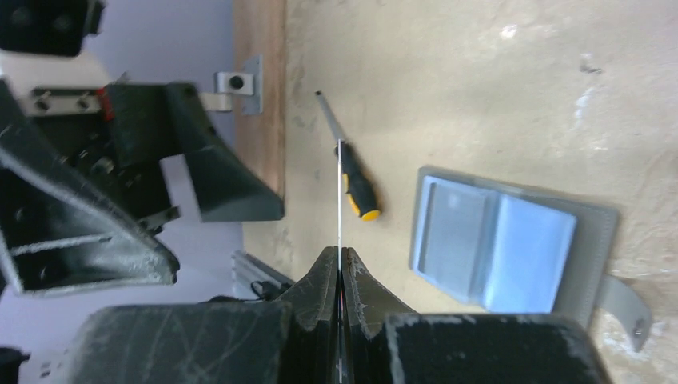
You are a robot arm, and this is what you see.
Query: Estimate the camera's range to the spot at x=631, y=78. Report lengths in cm. No need to be exact. Number only.
Result: 20
Query: What is the distance between the spot at x=317, y=74 and the spot at x=631, y=78, measured point to point? Report lengths in cm. No need to be exact. Number only.
Result: 35
Query: Taking depth into account, what's the distance between the spot at x=129, y=201 and the spot at x=436, y=127? Report lengths in cm. No need to be exact. Number only.
Result: 25
Query: How far is the spot at x=38, y=62 located from the spot at x=632, y=214? Report lengths in cm. No need to be exact. Number only.
Result: 35
Query: The spot at x=436, y=127 vs the spot at x=632, y=214, which is nearer the lens?
Result: spot at x=632, y=214
Query: Seen from the camera, which is farther off, the spot at x=317, y=74 or the spot at x=38, y=62?
Result: spot at x=317, y=74
Query: So how far away from us is the spot at x=81, y=76 in this picture? Report lengths in cm. No need to be exact. Number only.
Result: 21
Query: What's the depth to the spot at x=129, y=201? Report lengths in cm. No need to be exact. Number only.
Result: 23
